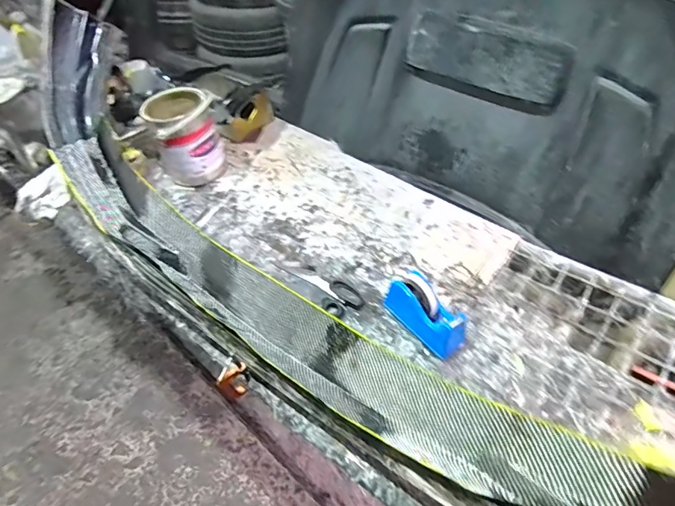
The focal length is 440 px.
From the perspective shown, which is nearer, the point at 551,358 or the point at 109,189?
the point at 551,358

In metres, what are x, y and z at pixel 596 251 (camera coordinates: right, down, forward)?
(0.912, -0.007, 1.548)

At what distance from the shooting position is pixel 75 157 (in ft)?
3.397

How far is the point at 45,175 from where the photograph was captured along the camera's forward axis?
1229 millimetres

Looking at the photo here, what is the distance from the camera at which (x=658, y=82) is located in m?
1.289

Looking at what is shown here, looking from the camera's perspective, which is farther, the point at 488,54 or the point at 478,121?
the point at 478,121

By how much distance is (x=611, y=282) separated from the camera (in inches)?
34.79

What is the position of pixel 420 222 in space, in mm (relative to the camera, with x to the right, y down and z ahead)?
(197, -73, 1042)

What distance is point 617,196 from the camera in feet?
4.846

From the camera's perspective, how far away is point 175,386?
1.659 meters

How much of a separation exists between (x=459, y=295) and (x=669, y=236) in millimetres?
917

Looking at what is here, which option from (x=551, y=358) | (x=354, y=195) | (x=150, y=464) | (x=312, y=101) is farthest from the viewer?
(x=312, y=101)

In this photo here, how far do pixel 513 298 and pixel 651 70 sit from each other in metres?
0.937

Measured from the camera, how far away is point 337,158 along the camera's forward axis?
1244mm

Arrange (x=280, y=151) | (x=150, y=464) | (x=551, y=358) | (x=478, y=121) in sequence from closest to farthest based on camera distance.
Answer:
(x=551, y=358) < (x=280, y=151) < (x=150, y=464) < (x=478, y=121)

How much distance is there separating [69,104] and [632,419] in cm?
132.5

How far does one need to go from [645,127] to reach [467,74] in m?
0.612

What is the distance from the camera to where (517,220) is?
1714 mm

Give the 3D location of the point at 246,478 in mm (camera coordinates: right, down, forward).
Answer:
(-295, 733, 1431)

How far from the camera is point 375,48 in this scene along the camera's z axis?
1795 millimetres

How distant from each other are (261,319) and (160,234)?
0.321 meters

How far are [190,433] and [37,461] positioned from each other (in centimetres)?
54.8

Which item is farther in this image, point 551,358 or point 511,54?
point 511,54
